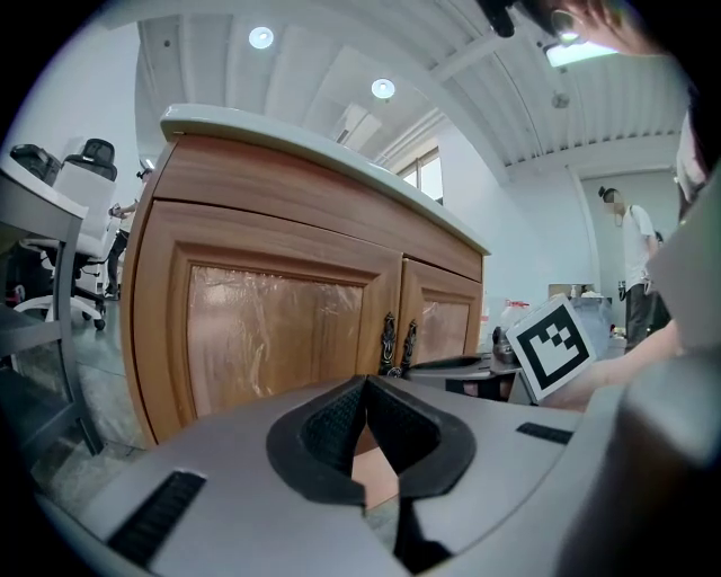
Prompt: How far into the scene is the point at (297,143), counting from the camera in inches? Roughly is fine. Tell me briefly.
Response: 5 in or so.

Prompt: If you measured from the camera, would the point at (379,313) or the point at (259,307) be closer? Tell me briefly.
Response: It's the point at (259,307).

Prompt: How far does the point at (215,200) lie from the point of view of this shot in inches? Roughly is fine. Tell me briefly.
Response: I'd estimate 4 in.

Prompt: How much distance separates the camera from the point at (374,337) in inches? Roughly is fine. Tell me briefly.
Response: It's roughly 8 in from the lens.

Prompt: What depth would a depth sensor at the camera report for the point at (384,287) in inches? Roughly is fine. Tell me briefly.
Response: It's about 8 in away.

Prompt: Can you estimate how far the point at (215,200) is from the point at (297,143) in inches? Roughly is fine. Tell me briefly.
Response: They're about 4 in apart.

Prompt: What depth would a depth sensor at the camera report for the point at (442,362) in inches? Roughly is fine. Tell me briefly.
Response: 8 in from the camera.

